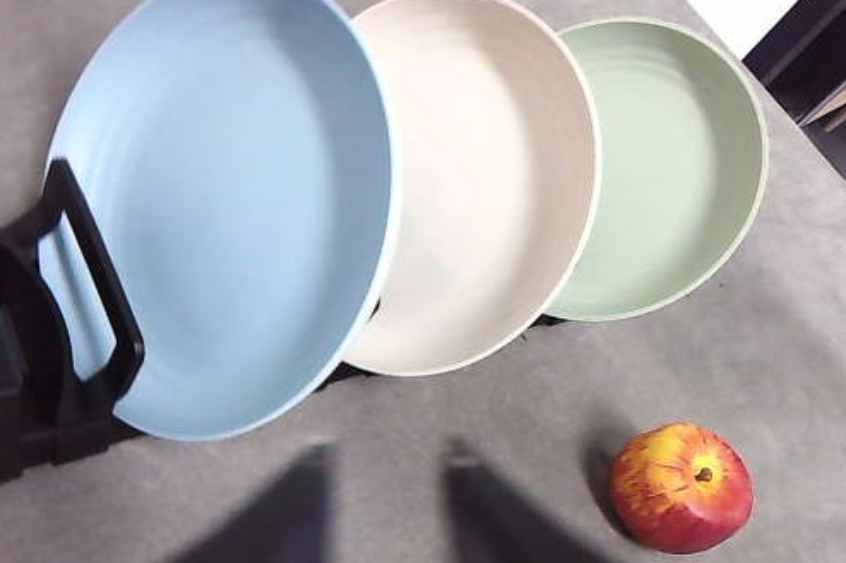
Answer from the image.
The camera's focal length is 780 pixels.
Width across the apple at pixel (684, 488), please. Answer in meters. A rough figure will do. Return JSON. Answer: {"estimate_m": 0.08}
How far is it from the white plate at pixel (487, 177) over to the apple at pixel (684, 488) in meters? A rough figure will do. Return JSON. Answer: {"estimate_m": 0.20}
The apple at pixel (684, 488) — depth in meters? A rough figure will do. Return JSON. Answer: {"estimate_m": 0.43}
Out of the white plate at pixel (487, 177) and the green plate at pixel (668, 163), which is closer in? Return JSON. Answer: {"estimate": "white plate"}
